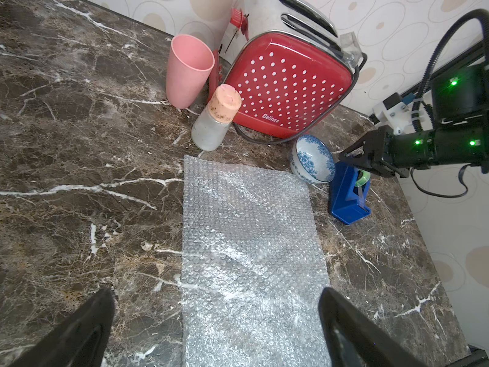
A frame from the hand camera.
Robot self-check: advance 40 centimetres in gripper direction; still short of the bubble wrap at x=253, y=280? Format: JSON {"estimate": false}
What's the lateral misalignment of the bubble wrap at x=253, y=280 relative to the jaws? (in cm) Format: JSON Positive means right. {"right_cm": 6.5}
